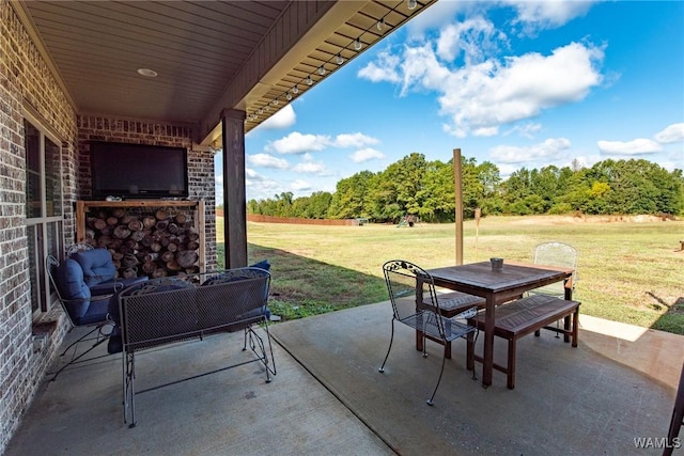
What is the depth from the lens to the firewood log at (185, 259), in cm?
500.8
